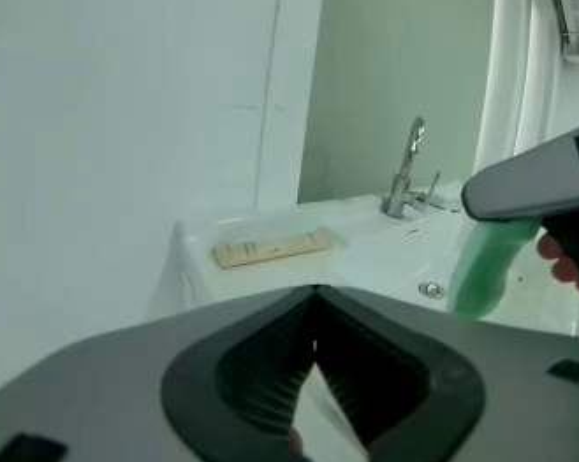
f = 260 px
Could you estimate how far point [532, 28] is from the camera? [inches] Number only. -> 55.6
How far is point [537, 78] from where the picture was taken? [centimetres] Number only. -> 162.6
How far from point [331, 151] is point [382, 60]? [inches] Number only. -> 15.0
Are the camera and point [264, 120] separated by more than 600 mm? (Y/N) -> N
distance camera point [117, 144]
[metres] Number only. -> 0.333
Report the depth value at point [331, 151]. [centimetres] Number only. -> 79.1
